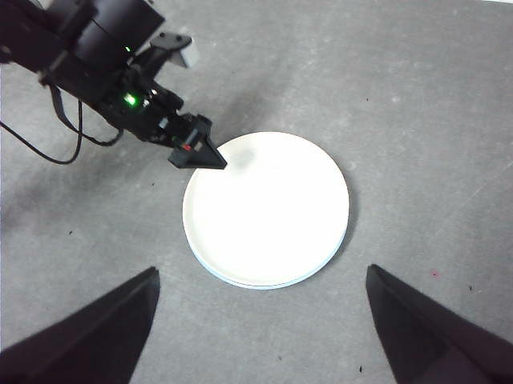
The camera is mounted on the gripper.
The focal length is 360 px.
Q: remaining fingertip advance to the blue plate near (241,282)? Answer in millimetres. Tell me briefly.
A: 234 millimeters along the approach axis.
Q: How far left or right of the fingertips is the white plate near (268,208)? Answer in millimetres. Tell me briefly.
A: Looks like 8 millimeters right.
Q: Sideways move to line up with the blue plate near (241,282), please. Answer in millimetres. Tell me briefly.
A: 24 millimeters left, roughly.
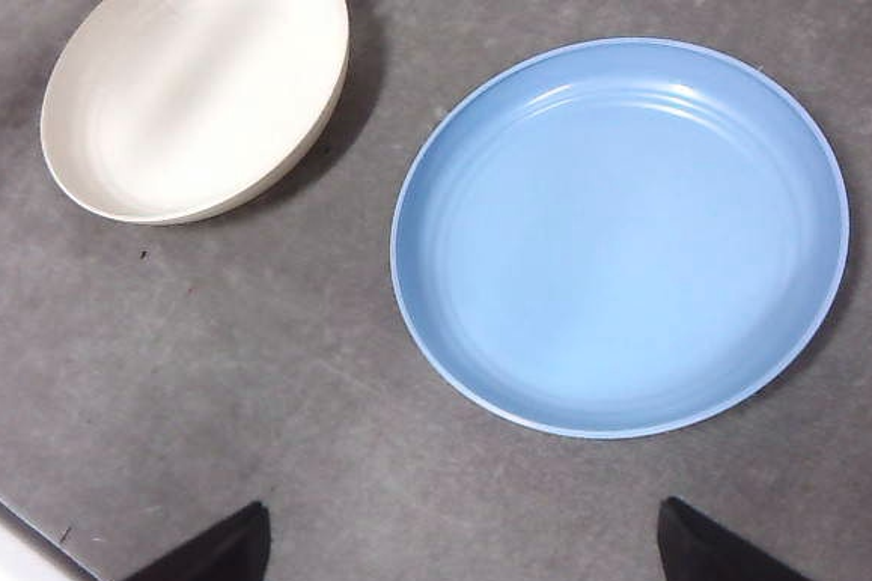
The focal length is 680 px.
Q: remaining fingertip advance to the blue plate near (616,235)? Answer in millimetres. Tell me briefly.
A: 220 millimeters along the approach axis.
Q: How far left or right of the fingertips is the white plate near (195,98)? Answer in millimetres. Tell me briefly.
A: Looks like 164 millimeters left.
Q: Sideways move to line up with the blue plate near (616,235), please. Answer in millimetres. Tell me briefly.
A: 73 millimeters right, roughly.
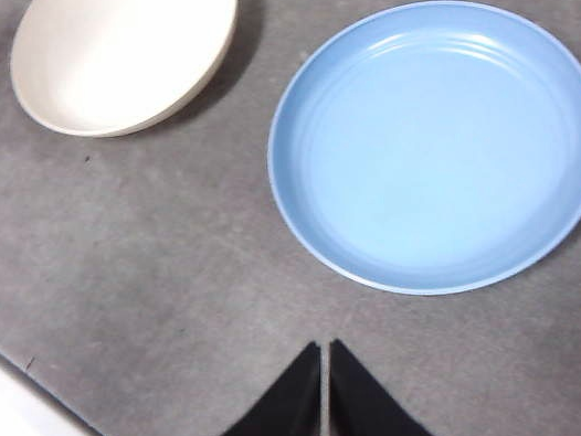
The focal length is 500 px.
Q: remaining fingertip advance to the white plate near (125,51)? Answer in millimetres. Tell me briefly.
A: 338 millimeters along the approach axis.
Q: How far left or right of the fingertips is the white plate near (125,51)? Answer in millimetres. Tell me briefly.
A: Looks like 163 millimeters left.
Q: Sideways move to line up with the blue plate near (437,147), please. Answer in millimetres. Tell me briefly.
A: 75 millimeters right, roughly.
